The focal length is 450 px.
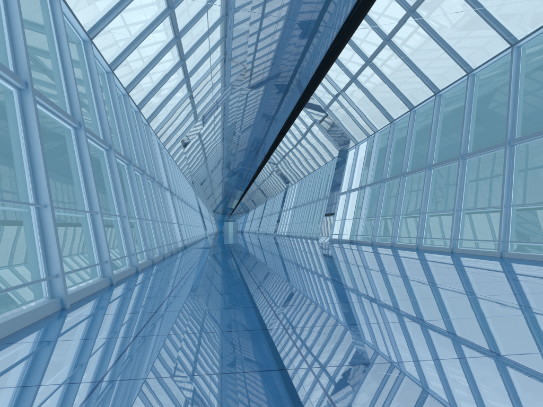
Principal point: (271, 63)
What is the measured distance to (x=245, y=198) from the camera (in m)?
46.4

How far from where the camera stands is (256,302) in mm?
4275

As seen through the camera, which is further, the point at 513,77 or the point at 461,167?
the point at 461,167

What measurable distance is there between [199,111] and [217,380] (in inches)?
463

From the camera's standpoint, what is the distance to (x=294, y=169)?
27973 millimetres

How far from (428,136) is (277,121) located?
2634cm

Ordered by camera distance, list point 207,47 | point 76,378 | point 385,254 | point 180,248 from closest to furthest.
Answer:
point 76,378, point 207,47, point 385,254, point 180,248

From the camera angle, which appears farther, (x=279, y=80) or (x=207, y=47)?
(x=279, y=80)

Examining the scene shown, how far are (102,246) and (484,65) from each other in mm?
9793

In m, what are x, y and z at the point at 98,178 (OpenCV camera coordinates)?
(-8.12, 5.41, 21.07)

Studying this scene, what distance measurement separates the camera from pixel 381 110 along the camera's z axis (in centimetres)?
1468

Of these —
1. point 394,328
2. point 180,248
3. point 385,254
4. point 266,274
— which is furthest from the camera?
point 180,248

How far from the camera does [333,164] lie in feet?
88.9

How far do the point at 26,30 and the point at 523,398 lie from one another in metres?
37.4

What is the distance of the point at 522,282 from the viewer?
199 inches

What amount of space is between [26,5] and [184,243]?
995 inches

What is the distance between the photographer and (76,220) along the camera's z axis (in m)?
20.4

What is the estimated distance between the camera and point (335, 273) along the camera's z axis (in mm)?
6707

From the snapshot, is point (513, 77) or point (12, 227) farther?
point (12, 227)

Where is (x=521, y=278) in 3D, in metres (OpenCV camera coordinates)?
(3.02, 2.60, 5.43)

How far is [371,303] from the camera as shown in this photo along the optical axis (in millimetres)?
4022

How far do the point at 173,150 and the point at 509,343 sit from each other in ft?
57.4

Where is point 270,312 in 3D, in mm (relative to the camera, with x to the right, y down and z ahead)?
(-11, 2074, 3741)
